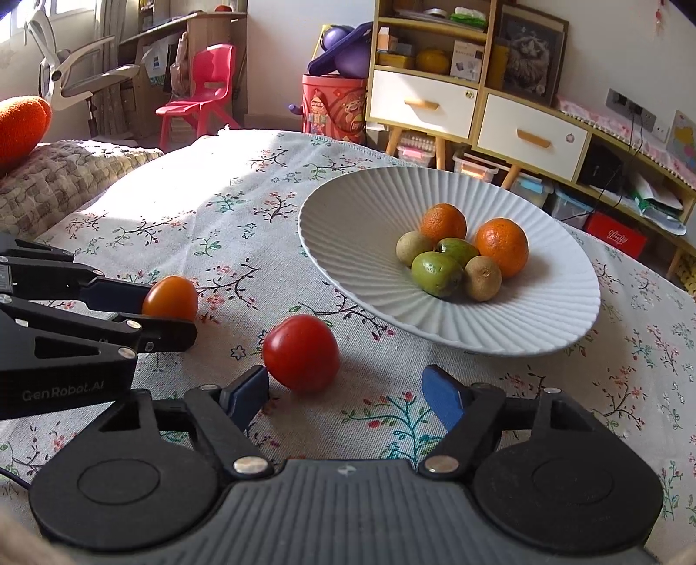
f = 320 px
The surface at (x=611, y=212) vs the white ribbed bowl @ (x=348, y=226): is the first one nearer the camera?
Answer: nope
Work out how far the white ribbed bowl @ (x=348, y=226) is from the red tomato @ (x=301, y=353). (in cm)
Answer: 11 cm
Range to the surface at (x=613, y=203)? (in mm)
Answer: 826 mm
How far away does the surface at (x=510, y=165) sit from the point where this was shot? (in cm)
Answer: 100 cm
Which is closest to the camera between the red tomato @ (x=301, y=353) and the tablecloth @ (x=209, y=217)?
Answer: the red tomato
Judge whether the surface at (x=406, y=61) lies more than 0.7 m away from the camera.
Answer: yep
